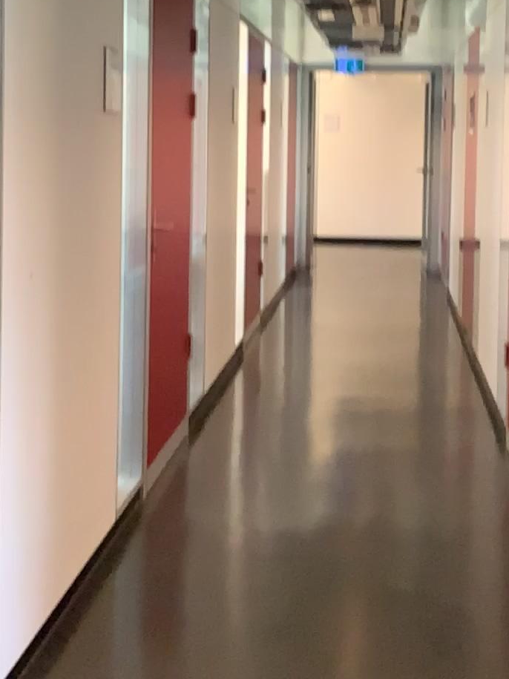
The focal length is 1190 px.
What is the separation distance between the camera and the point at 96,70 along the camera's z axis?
151 inches

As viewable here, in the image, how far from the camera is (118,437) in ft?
14.5

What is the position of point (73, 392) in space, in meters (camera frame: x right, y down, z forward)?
(-0.56, 0.16, 3.76)

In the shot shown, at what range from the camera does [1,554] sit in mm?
2924

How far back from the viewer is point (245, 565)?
4.24 metres

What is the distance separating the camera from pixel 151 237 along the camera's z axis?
466 cm

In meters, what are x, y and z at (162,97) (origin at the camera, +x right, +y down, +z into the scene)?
(-0.37, -0.96, 4.68)

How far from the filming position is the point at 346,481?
500 cm

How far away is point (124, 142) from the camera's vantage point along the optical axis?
168 inches

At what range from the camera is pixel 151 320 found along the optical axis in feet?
15.5

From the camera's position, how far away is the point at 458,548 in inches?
175

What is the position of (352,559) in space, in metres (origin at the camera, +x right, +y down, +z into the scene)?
(0.34, 0.77, 4.31)
